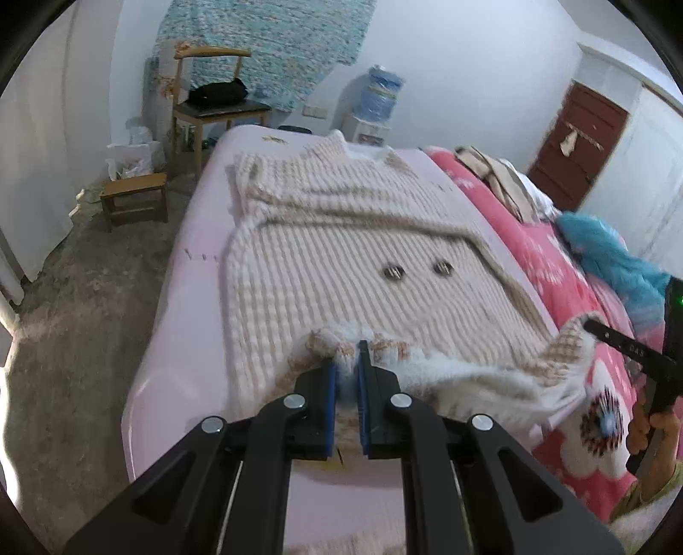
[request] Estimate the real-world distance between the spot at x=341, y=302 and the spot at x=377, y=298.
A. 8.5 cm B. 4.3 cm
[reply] B. 4.3 cm
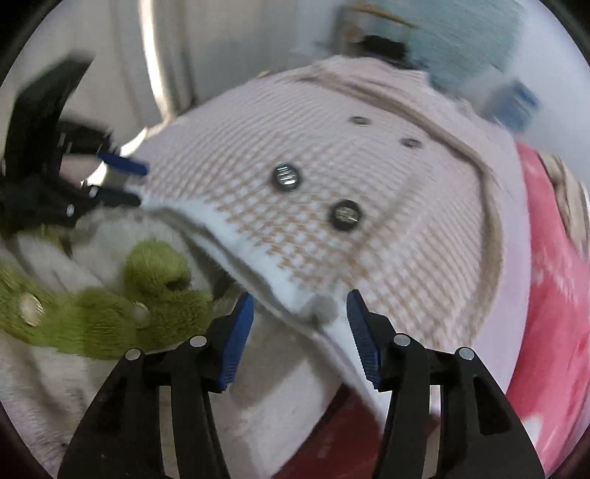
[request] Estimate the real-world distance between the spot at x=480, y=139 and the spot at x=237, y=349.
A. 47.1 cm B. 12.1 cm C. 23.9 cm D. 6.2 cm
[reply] A. 47.1 cm
